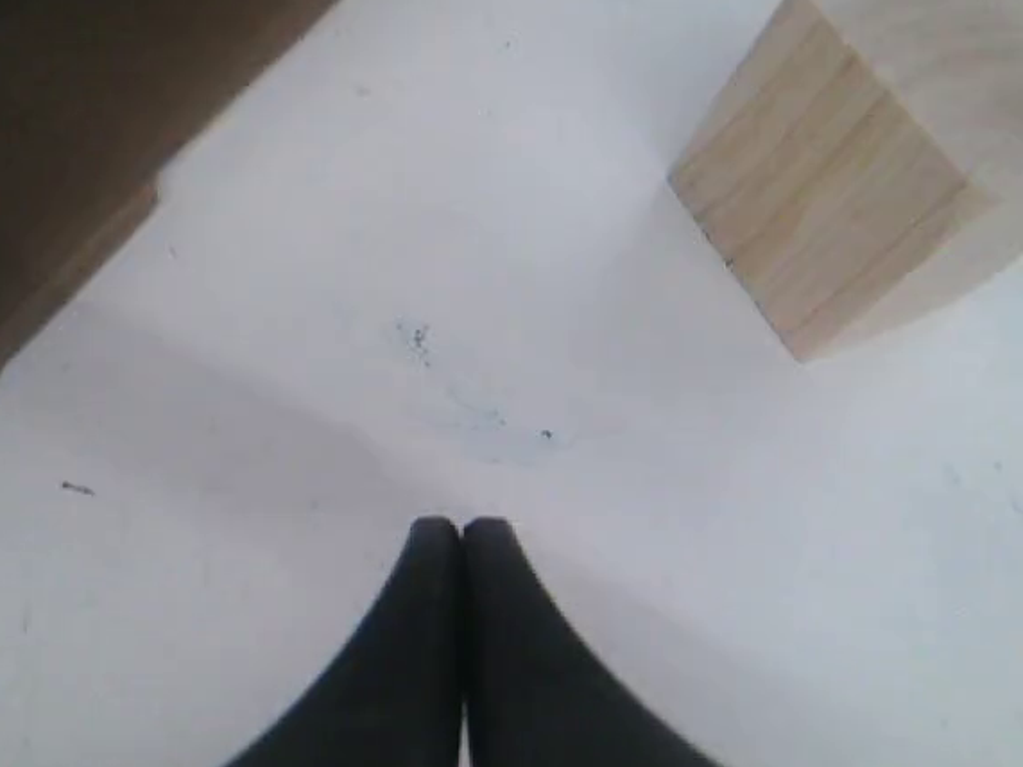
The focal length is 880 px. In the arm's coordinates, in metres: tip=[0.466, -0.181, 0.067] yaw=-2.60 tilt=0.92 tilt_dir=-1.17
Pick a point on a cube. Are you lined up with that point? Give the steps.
Cube: pixel (871, 146)
Going straight down, the gripper lands at: (409, 656)
Gap right in the picture ≈ 0.079 m
Gap up in the picture ≈ 0.087 m
Picture right, in the arm's axes = (cos(yaw), sin(yaw)) = (cos(-2.60), sin(-2.60)) = (-0.857, -0.516)
Picture up, in the arm's axes = (-sin(yaw), cos(yaw)) = (0.516, -0.857)
Move = gap right · picture right + gap up · picture up = 0.079 · (-0.857, -0.516) + 0.087 · (0.516, -0.857) = (-0.023, -0.115) m
New position = tip + move = (0.466, -0.181) + (-0.023, -0.115) = (0.443, -0.296) m
Length of the move = √((-0.023)² + (-0.115)²) = 0.117 m
Lined up (within 0.02 m)? 0.117 ≥ 0.02, so no
